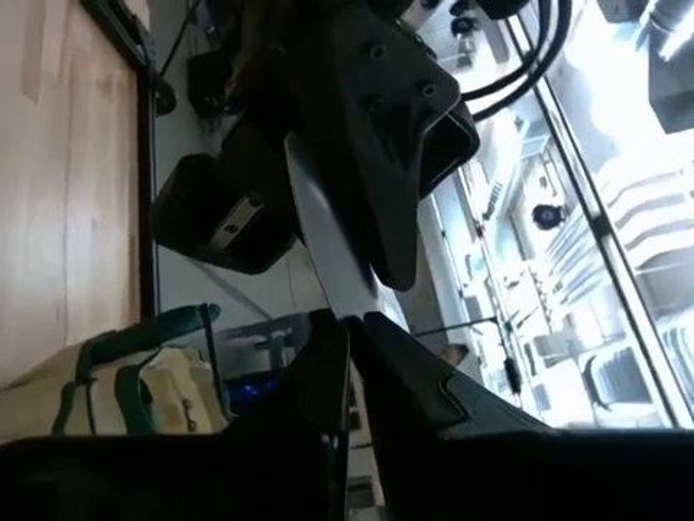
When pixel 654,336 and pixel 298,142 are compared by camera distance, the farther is pixel 654,336.
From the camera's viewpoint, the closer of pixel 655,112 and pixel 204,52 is pixel 655,112.
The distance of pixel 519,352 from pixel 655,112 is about 2.30 m.
